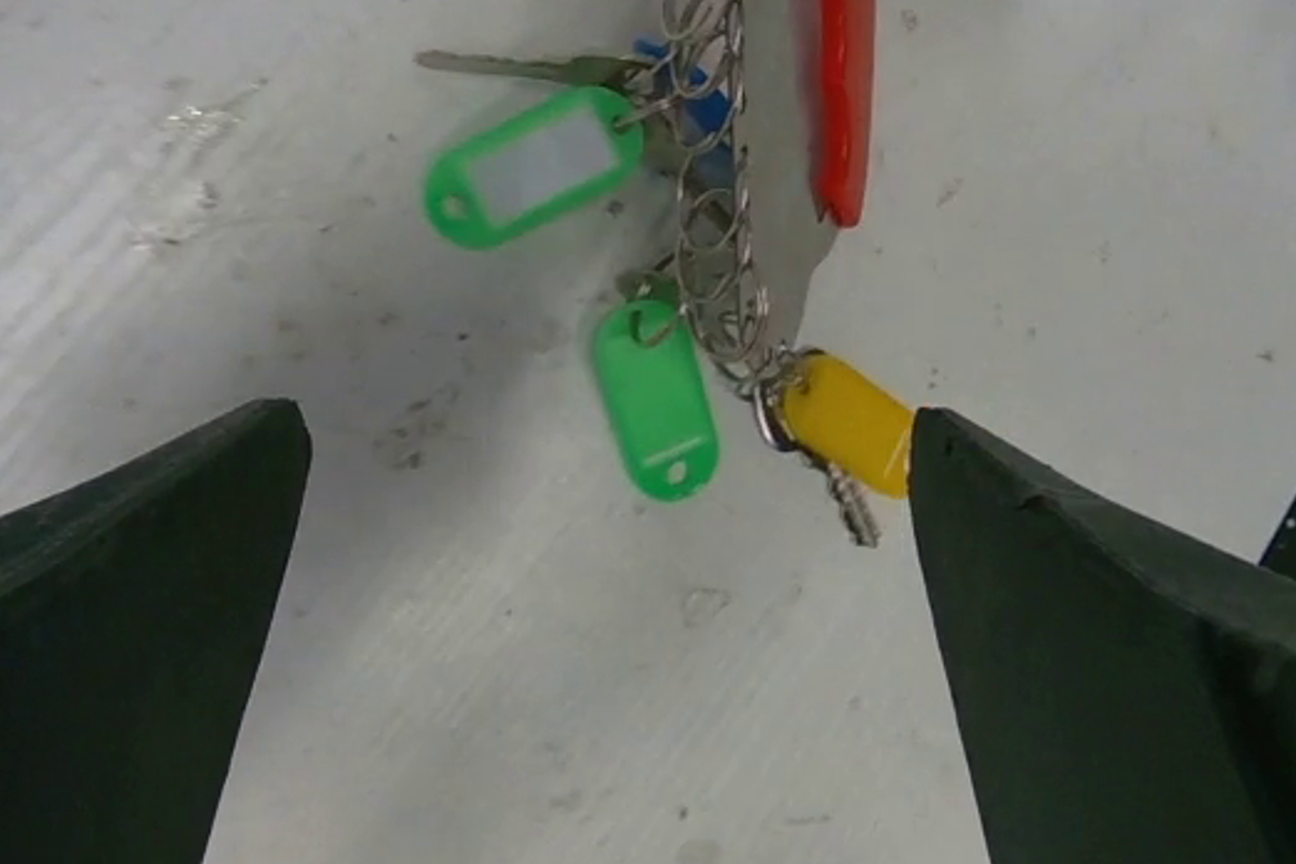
- Which would survive longer if the image were gradually cropped from the right: the green tag at <554, 155> or the yellow tag at <845, 420>?
[1] the green tag
[2] the yellow tag
- [1]
- If I push the yellow tag at <845, 420> from its right side, will it move away from the centre or toward the centre of the photo?
[1] away from the centre
[2] toward the centre
- [2]
